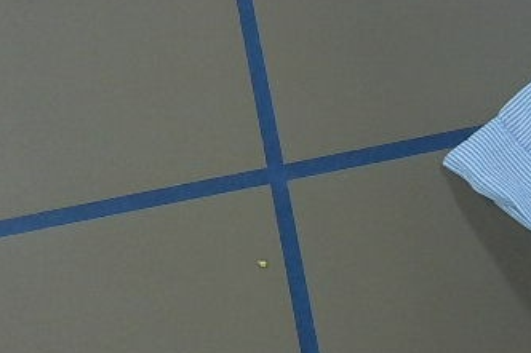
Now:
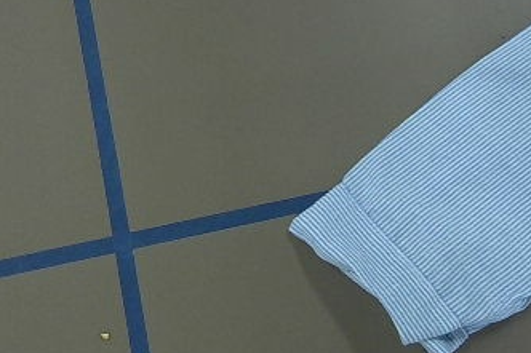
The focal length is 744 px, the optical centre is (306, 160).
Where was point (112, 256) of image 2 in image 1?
[267, 187]
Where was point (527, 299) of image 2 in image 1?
out of view
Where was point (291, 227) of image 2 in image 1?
[446, 161]
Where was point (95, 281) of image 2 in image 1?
[250, 211]
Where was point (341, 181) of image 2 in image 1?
[496, 115]
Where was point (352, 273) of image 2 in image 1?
[510, 208]
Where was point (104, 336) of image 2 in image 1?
[261, 264]
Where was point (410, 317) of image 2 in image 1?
out of view
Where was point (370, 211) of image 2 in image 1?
[527, 146]
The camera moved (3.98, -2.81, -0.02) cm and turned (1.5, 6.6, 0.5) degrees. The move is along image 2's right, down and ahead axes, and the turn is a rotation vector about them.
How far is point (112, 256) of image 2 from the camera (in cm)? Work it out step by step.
Match in image 1: (267, 187)
Lens distortion: small
Without the rotation = (267, 187) rotated by (-1.5, -6.6, -0.5) degrees = (180, 208)
Disparity in x = 180 - 112 = 68 px
Pixels from centre = 180 - 306 = -126 px
Depth = (focal length × move right - pixels from centre × move ahead) / disparity = (744 × 3.98 - (-126) × (-0.02)) / 68 = (2961.12 - 2.52) / 68 = 2958.6 / 68 = 43.5 cm
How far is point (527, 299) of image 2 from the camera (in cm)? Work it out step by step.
Match in image 1: out of view, so can't triangulate
Estimated depth ≈ 43.2 cm
